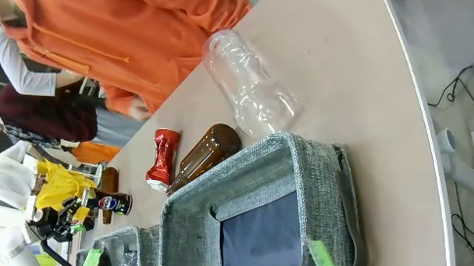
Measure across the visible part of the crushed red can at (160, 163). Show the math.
Real size ≈ 12.6 cm
Edge pixels: (156, 188), (167, 129)
Size in the image = √((167 − 156)² + (188 − 129)²) = 60 px
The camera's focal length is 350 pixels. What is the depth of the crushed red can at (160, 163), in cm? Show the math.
Distance from the camera = focal length × real size / size in the image = 350 × 12.6 / 60 = 73.5 cm
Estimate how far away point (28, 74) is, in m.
1.133
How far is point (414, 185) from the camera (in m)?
0.271
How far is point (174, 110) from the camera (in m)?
0.821
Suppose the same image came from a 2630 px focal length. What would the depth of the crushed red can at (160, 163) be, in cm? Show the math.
Distance from the camera = focal length × real size / size in the image = 2630 × 12.6 / 60 = 552.3 cm
